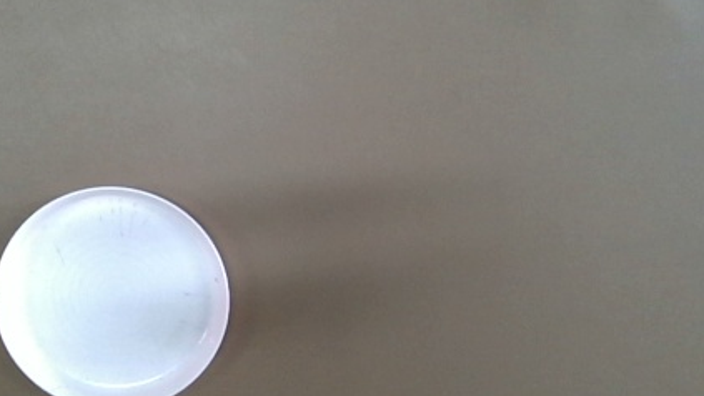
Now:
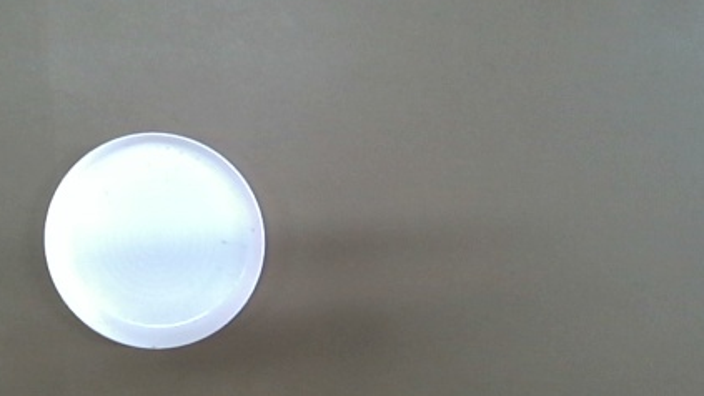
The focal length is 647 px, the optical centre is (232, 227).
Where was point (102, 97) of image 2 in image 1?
[46, 150]
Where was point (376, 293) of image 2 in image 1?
[350, 336]
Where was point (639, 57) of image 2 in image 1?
[608, 76]
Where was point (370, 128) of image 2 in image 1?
[333, 166]
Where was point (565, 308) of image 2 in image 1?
[543, 337]
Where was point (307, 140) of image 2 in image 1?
[267, 182]
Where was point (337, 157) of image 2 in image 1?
[300, 198]
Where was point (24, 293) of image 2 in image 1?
out of view
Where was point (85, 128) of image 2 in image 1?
[31, 184]
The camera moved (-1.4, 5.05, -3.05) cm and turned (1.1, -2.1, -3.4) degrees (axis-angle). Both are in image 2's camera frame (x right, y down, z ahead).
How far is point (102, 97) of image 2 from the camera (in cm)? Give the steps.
Same point in image 1: (46, 150)
Lens distortion: small
Without the rotation = (46, 150) rotated by (-1.1, 2.1, 3.4) degrees = (76, 153)
Disparity in y = 153 - 97 = 56 px
Pixels from centre = 153 - 227 = -74 px
Depth = (focal length * move down - pixels from centre * move ahead) / disparity = (647 * 5.05 - (-74) * (-3.05)) / 56 = (3267.35 - 225.7) / 56 = 3041.65 / 56 = 54.3 cm
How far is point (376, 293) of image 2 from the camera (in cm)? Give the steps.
Same point in image 1: (350, 336)
Lens distortion: small
Without the rotation = (350, 336) rotated by (-1.1, 2.1, 3.4) degrees = (368, 357)
Disparity in y = 357 - 293 = 64 px
Pixels from centre = 357 - 227 = 130 px
Depth = (focal length * move down - pixels from centre * move ahead) / disparity = (647 * 5.05 - 130 * (-3.05)) / 64 = (3267.35 - (-396.5)) / 64 = 3663.85 / 64 = 57.2 cm
